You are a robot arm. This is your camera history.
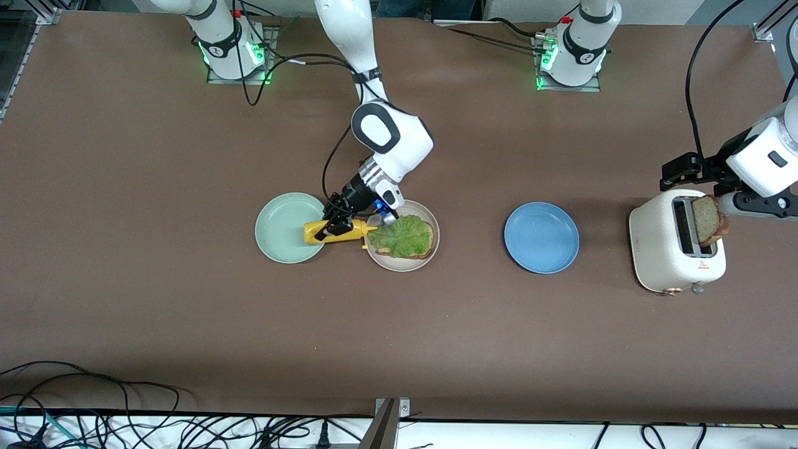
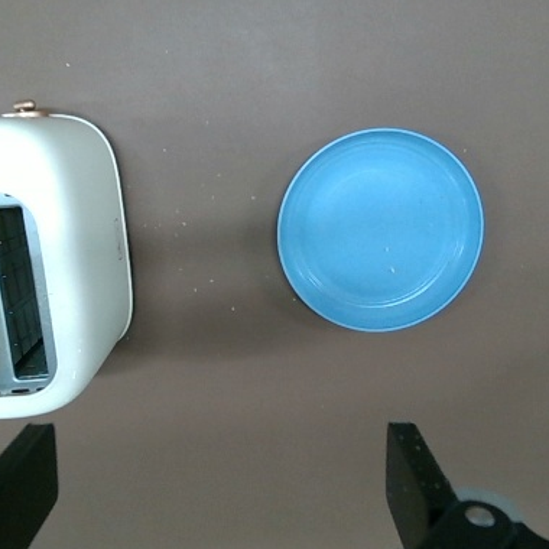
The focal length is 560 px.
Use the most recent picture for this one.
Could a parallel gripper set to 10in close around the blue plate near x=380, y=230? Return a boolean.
true

